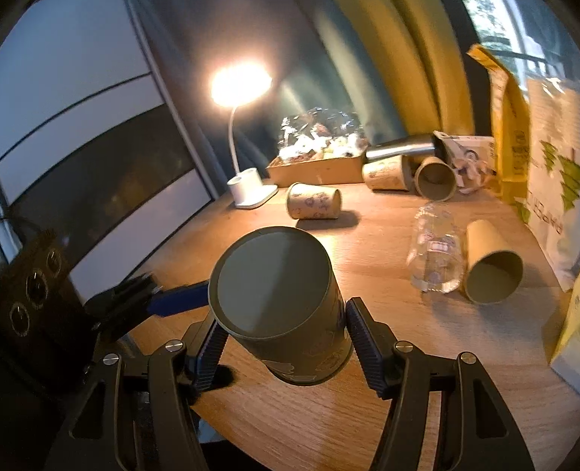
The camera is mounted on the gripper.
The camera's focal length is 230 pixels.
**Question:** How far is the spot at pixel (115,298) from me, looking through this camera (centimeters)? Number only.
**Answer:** 14.3

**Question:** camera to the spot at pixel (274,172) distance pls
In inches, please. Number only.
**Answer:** 23.4

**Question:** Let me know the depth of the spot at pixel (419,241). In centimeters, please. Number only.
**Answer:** 21.5

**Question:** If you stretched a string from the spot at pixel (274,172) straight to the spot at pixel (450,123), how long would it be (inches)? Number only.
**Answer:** 17.7

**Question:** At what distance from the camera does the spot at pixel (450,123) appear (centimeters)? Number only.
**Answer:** 35.8

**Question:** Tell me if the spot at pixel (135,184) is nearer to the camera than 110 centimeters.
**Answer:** Yes.

